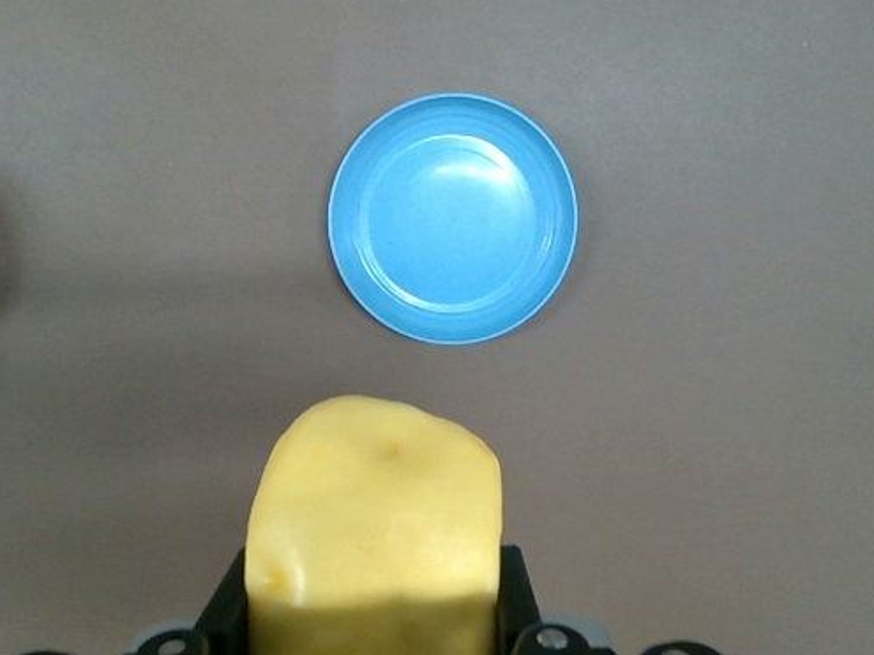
Compared with 8 cm, is the plate at (x=452, y=198) wider? Write 1 for yes and 0 for no. 1
Thinking about the yellow potato, would the plate at (x=452, y=198) need to go farther away from the camera or closer to the camera to end up in the same spot? closer
Toward the plate at (x=452, y=198) in the image: is the yellow potato moved up or down? up
